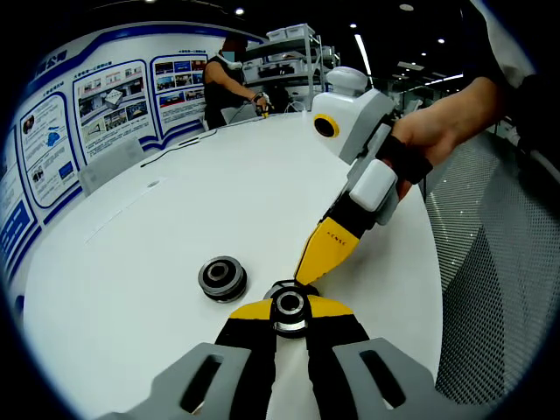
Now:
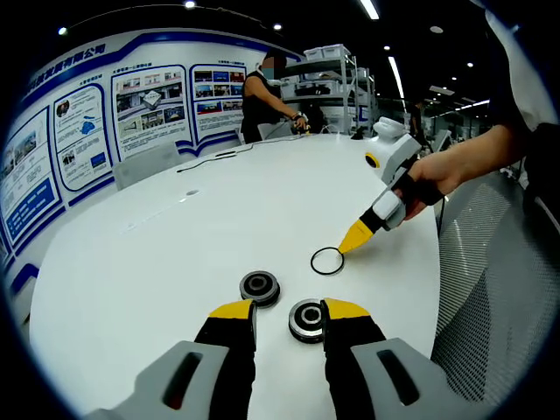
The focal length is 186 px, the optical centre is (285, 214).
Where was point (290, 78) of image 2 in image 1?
[253, 61]
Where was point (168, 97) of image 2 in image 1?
[129, 94]
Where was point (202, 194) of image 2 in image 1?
[164, 185]
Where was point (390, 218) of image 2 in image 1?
moved
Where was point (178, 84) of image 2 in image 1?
[139, 79]
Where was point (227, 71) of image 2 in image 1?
[189, 60]
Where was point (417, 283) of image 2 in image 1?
[411, 251]
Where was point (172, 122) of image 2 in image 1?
[135, 118]
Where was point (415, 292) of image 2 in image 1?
[411, 262]
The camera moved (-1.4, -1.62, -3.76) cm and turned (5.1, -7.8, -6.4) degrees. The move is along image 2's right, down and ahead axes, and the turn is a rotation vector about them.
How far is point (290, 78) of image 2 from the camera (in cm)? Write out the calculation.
Match in image 1: (253, 61)
Lens distortion: too large to triangulate
Estimated depth: about 253.3 cm
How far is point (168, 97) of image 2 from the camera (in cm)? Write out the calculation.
Match in image 1: (129, 94)
Lens distortion: too large to triangulate
Estimated depth: about 149.2 cm
